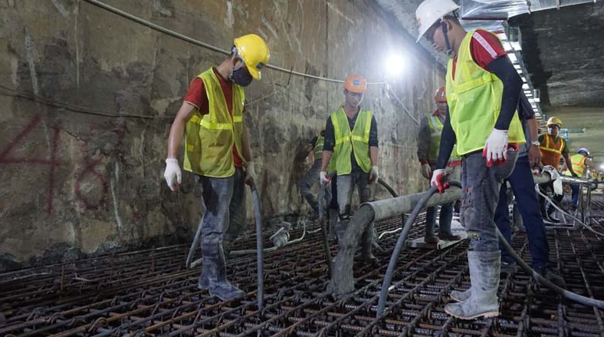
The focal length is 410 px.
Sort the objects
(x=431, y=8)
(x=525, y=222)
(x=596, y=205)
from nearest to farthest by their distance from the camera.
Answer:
1. (x=431, y=8)
2. (x=525, y=222)
3. (x=596, y=205)

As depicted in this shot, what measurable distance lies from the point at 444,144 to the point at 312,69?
4.17 meters

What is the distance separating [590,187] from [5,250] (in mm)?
6967

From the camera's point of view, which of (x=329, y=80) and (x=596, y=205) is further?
(x=596, y=205)

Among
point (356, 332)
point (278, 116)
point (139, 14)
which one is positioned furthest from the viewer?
point (278, 116)

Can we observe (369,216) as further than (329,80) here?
No

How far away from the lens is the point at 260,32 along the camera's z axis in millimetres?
5359

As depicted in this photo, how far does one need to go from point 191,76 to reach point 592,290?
3.94m

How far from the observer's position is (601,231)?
5.45 m

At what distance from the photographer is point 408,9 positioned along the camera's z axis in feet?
29.7

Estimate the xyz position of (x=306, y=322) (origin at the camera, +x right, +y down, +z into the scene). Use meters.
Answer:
(0.02, 0.77, 2.04)

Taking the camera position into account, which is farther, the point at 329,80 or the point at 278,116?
the point at 329,80

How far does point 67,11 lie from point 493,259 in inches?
142

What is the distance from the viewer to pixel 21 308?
7.55 feet

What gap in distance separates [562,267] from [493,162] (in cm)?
193

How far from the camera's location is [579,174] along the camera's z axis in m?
9.61

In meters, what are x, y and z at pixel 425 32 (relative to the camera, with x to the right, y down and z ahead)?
(0.72, -0.79, 2.39)

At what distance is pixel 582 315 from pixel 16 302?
317cm

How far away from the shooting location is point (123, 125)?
3.76 m

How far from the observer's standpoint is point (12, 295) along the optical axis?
8.25 feet

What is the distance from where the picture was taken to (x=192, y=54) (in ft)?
14.4

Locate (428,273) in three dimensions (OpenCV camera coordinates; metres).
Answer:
(0.97, 0.80, 3.12)

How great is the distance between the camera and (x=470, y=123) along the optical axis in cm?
221
